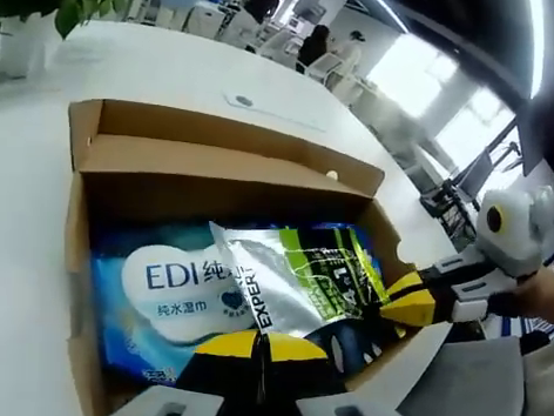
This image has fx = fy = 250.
> Measure the straight-line distance from the blue wipes pack at (170, 286) to point (282, 45).
Approximately 281.3cm.
> Measure the straight-line distance from point (433, 74) to point (210, 149).
Approximately 521.3cm.
> Measure the straight-line distance from point (303, 72) to point (276, 344).
Approximately 306.1cm.
> Measure the straight-line distance from point (313, 367) to point (203, 386).
Approximately 3.8cm.
> is the blue wipes pack at (170, 286) nearer to camera compared to point (210, 149)
Yes or no?
Yes.
> How do point (203, 386) and point (433, 74) compare, which is closer to the camera?
Point (203, 386).
> Which is closer to the camera if you compare point (313, 367) and point (282, 45)?
Point (313, 367).
